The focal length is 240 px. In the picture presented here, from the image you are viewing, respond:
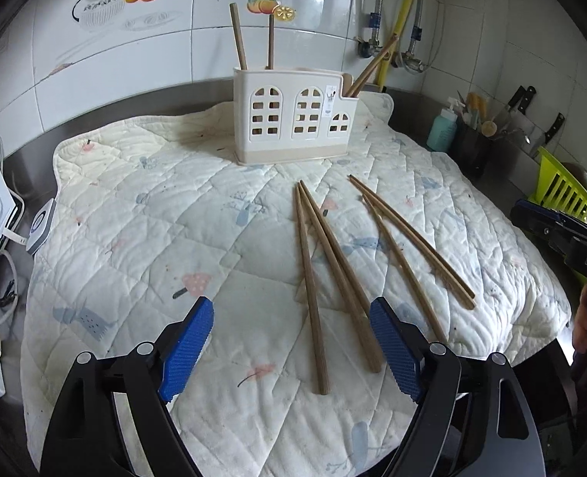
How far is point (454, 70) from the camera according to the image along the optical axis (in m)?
0.427

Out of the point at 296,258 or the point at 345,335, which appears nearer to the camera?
the point at 345,335

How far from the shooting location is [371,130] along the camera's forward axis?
0.513 meters

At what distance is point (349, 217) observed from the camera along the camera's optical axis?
0.269 meters

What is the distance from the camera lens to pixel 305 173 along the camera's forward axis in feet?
1.083

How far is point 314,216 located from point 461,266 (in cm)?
19.0

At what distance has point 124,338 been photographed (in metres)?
0.142

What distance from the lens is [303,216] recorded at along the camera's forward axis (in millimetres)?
260

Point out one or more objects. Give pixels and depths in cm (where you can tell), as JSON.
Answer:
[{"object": "white slotted holder", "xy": [293, 115], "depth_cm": 30.1}, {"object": "quilted mat", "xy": [143, 235], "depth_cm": 22.1}, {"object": "green rack", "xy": [563, 188]}]

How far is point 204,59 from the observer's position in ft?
1.039

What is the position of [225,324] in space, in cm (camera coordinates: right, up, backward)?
(-5.2, -6.6, -16.9)

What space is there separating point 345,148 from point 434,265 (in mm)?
250

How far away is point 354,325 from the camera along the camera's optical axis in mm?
178

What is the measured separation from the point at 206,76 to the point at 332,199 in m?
0.332

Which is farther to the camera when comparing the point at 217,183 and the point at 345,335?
the point at 217,183

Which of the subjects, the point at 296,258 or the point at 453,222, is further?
the point at 453,222

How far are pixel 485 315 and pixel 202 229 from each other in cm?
32.1

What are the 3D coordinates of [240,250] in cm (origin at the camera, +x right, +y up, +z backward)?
(-5.0, -1.2, -22.2)
